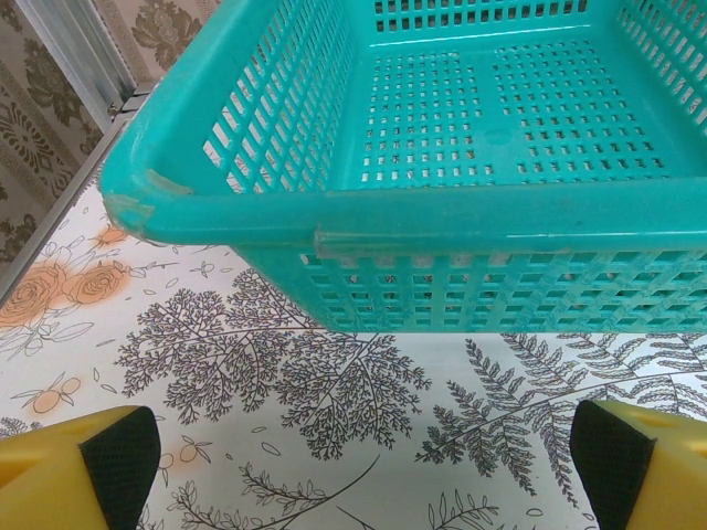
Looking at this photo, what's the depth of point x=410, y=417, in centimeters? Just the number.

16.5

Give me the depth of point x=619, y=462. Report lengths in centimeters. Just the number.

7.9

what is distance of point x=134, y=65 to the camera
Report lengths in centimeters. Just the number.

43.0

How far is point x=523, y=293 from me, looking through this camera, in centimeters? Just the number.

13.7

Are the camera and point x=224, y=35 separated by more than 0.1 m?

Yes.

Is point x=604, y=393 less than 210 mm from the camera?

Yes.

